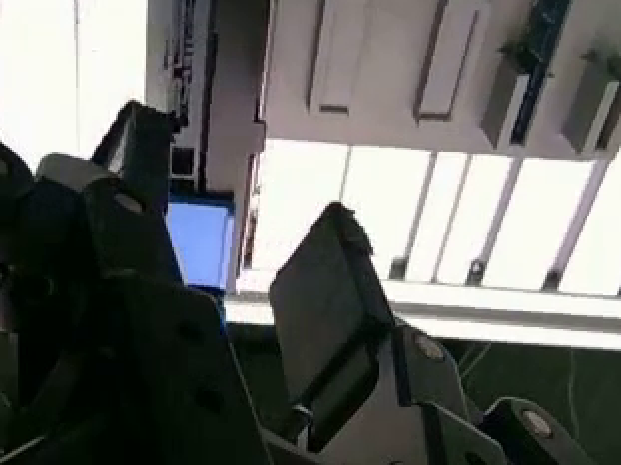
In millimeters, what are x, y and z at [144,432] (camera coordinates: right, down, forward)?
(-16, 19, 74)

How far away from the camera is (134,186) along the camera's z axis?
11.8cm

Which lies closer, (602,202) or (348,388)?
(348,388)

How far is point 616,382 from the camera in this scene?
1597 millimetres

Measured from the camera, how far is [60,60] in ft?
1.119

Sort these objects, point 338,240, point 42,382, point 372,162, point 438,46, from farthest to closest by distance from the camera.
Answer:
point 372,162 > point 438,46 > point 338,240 > point 42,382

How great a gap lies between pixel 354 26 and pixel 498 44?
6.3cm

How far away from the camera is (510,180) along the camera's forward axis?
39.6cm

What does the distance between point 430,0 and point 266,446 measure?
0.929 ft

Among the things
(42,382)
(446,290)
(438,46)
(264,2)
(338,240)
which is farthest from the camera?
(446,290)

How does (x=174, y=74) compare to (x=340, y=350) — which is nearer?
(x=340, y=350)

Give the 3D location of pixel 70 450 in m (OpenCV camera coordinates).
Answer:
(-0.023, 0.021, 0.074)

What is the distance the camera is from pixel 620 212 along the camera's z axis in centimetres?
41.0

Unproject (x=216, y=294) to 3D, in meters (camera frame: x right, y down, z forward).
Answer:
(-0.026, 0.017, 0.219)

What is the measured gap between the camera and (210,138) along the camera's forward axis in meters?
0.194

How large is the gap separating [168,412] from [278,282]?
0.274 feet

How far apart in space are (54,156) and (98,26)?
23.2 cm

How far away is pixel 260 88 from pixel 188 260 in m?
0.051

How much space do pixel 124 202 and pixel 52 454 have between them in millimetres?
47

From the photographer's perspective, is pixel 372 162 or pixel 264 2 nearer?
pixel 264 2

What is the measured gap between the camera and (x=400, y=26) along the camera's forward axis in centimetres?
33.7

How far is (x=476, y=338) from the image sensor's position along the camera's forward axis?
44.8 cm

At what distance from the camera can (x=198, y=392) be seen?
0.263ft
